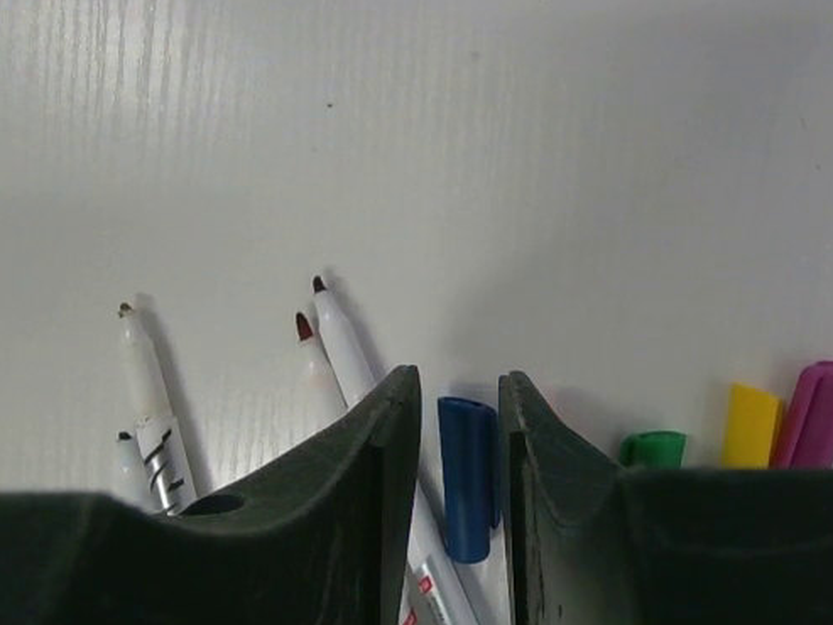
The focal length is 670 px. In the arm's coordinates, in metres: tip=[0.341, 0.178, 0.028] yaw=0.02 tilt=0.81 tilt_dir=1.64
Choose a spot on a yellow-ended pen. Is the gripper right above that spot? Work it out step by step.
Yellow-ended pen: pixel (754, 413)
Going straight down, the gripper lands at: (476, 363)
Gap right in the picture ≈ 0.068 m
Gap up in the picture ≈ -0.010 m
Picture right, in the arm's axes = (cos(yaw), sin(yaw)) = (cos(0.02), sin(0.02)) = (1.000, 0.020)
Picture up, in the arm's axes = (-sin(yaw), cos(yaw)) = (-0.020, 1.000)
Move = gap right × picture right + gap up × picture up = 0.068 × (1.000, 0.020) + (-0.010) × (-0.020, 1.000) = (0.068, -0.009) m
New position = tip + move = (0.341, 0.178) + (0.068, -0.009) = (0.409, 0.169) m
Length of the move = √(0.068² + (-0.009)²) = 0.069 m
Lined up (within 0.02 m)? 0.069 ≥ 0.02, so no
